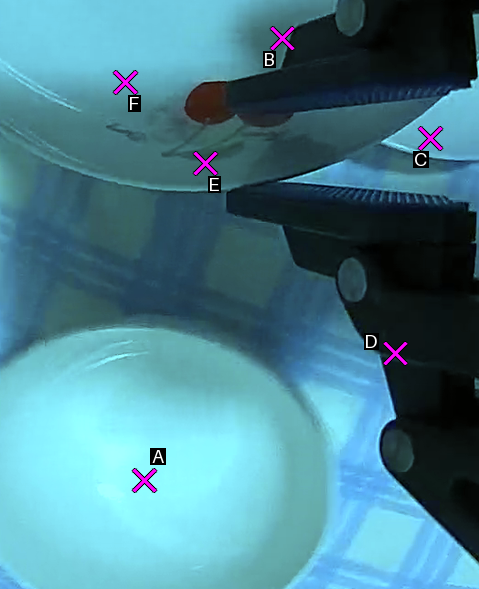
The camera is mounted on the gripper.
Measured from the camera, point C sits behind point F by 7.7 cm.
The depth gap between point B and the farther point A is 11.1 cm.
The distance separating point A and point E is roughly 17.3 cm.
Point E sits 12.7 cm from the camera.
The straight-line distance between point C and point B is 10.2 cm.
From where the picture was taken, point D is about 7.9 cm away.
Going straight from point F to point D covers 10.2 cm.
